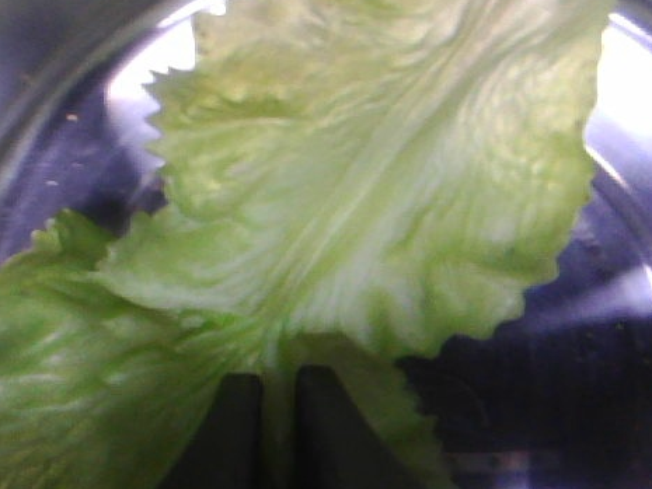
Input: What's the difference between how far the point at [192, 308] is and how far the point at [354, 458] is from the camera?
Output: around 29 millimetres
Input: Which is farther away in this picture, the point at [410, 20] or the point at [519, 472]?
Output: the point at [519, 472]
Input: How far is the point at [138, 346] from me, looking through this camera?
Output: around 116 millimetres
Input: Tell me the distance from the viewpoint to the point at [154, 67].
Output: around 143 millimetres
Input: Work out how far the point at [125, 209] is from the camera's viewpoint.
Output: around 143 millimetres
